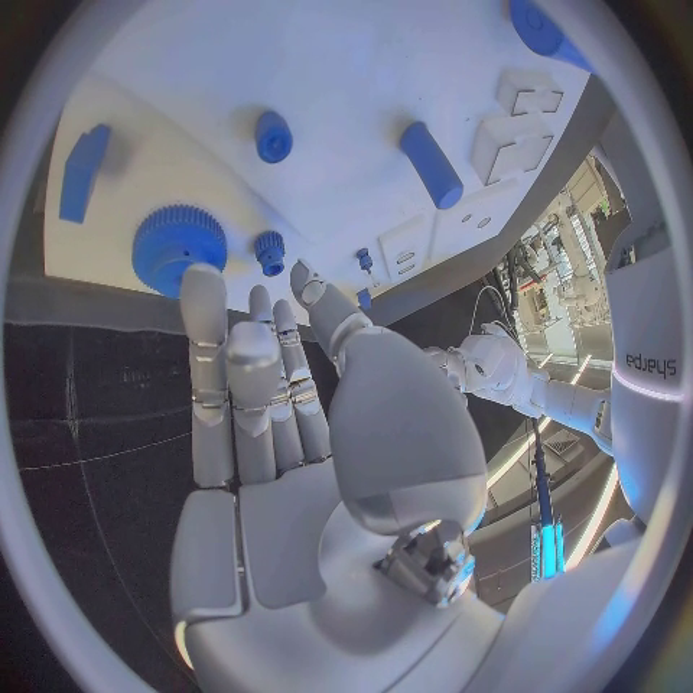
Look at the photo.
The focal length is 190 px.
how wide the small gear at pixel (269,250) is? Close to 21 millimeters.
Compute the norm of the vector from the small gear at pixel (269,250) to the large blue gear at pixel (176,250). Roughly 62 millimeters in a straight line.
